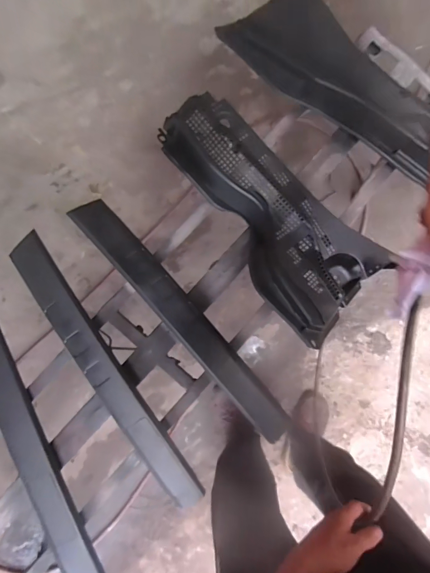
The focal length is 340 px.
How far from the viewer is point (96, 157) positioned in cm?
118.3

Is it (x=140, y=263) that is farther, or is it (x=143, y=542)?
(x=143, y=542)

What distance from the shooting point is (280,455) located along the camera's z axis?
1170mm

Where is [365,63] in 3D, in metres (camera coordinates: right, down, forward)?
(0.323, -0.477, 0.735)

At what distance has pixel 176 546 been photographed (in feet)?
3.683

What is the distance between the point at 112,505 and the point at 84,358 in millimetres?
713

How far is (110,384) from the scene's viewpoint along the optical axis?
664mm

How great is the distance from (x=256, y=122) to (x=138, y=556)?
5.169 ft

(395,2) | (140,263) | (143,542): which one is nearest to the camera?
(140,263)

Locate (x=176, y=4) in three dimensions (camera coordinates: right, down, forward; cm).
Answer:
(-13.7, -100.7, 122.6)

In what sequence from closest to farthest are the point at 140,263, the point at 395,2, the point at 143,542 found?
the point at 140,263
the point at 143,542
the point at 395,2

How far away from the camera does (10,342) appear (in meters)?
1.088

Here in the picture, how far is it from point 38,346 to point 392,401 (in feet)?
3.970

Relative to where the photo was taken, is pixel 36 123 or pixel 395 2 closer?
pixel 36 123

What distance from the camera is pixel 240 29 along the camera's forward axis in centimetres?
73.2

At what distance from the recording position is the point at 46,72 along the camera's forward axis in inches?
43.74

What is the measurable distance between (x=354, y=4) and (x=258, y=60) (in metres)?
0.924

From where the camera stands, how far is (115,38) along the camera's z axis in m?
1.187

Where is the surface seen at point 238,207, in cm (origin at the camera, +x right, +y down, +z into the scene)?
(4.8, -16.1, 70.3)

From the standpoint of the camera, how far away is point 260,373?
3.968 feet

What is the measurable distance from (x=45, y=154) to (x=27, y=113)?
6.11 inches

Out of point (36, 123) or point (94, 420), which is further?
point (36, 123)

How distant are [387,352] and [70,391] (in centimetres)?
110.0
